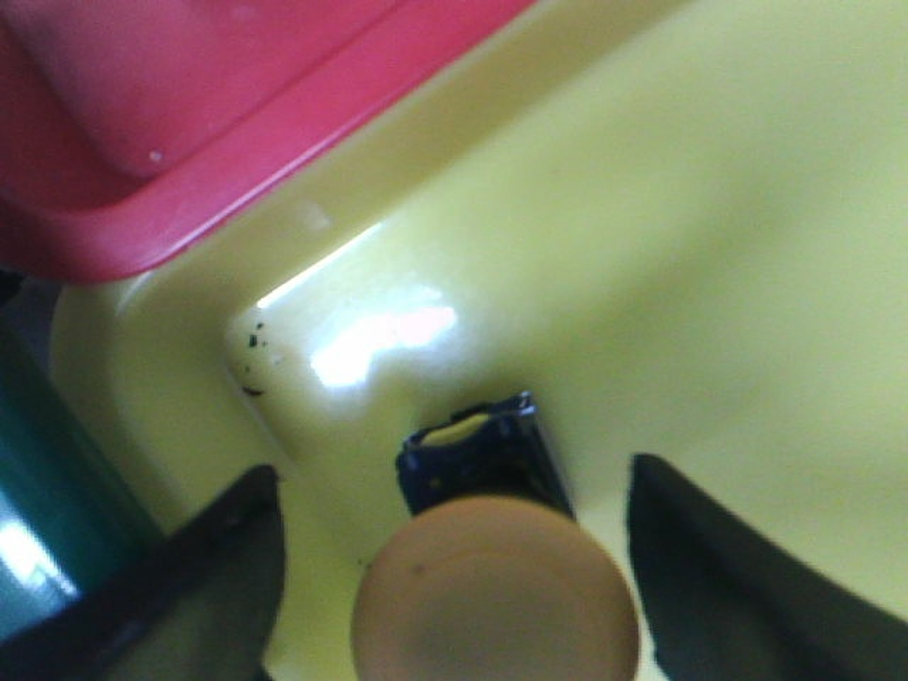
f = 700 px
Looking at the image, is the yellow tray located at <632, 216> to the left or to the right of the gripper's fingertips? Right.
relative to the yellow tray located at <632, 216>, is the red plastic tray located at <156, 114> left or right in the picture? Left.
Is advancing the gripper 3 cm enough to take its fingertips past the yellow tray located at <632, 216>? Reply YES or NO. NO.
